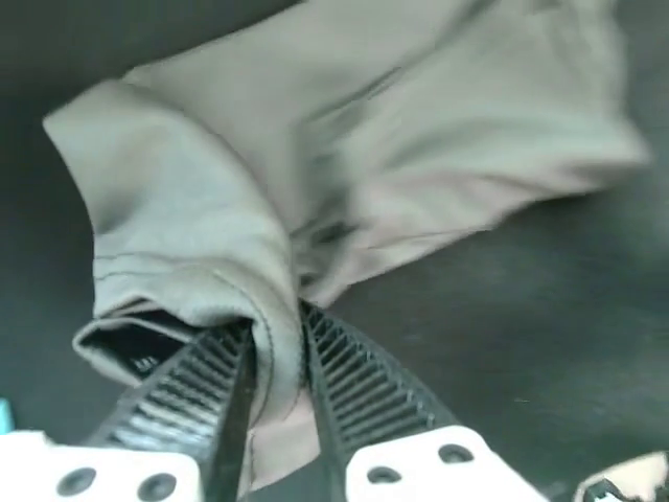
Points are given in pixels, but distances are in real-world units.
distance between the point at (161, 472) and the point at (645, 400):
24.9 cm
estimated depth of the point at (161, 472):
7.3 cm
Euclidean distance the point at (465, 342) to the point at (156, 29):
22.3 cm
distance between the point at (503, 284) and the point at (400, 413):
16.8 cm
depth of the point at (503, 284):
24.2 cm
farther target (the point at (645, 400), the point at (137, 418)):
the point at (645, 400)
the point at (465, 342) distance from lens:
24.4 cm
